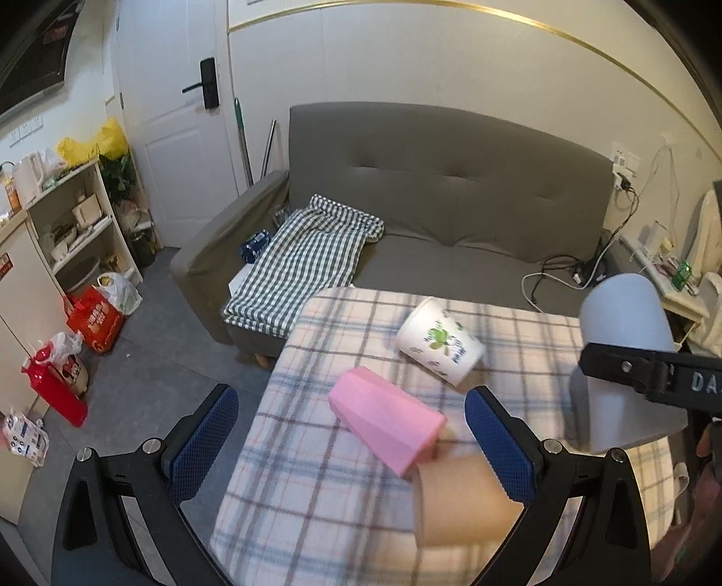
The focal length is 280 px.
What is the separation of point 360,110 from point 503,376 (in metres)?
0.835

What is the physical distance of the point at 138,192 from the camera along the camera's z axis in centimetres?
128.2

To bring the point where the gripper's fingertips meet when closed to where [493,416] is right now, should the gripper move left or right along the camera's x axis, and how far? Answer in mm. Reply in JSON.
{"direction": "right", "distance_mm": 50}

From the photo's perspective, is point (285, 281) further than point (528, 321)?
Yes

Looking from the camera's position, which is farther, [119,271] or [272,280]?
[119,271]

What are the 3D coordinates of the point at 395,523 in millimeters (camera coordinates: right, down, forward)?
(37, 183, 183)

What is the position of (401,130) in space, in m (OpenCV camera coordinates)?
(0.154, -0.546, 0.717)

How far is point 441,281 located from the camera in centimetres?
72.6

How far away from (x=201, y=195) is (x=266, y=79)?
0.707 meters

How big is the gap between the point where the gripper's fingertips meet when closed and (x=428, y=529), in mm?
118

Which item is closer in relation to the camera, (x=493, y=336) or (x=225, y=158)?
(x=493, y=336)

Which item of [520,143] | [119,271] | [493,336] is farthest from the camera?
[119,271]

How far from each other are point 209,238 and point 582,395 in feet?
2.753

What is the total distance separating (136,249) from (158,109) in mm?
874

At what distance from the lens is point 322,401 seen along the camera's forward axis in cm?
27.5

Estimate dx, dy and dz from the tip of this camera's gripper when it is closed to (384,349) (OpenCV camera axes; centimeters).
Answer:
(4.0, 1.3, 19.2)

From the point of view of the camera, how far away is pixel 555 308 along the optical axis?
63.6 cm

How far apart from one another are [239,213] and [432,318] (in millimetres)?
715

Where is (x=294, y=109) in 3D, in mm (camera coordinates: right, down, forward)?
(-193, -681, 757)

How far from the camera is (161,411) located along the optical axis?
0.764m

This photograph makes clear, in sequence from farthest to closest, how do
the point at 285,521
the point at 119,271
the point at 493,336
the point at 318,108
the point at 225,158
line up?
the point at 119,271 > the point at 225,158 > the point at 318,108 > the point at 493,336 > the point at 285,521

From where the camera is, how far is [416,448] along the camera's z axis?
7.12 inches

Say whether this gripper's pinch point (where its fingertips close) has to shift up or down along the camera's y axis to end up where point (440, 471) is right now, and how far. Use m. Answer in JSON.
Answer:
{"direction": "down", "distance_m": 0.076}

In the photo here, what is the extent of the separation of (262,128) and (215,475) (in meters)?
1.233

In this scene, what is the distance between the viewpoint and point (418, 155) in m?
0.747

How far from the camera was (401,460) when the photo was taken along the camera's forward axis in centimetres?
18.7

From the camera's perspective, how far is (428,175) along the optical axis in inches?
30.43
